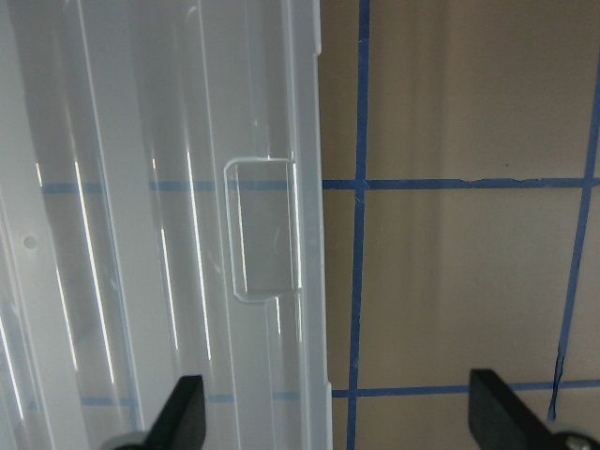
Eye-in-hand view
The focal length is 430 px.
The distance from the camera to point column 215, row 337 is 19 inches.
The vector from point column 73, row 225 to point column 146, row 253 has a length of 3 inches.
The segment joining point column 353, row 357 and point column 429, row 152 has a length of 10 inches.
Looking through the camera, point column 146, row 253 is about 18 inches away.
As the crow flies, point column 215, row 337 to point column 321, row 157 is 9 inches.
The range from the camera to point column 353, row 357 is 20 inches.
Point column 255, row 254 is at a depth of 18 inches.
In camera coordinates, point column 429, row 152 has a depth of 18 inches.
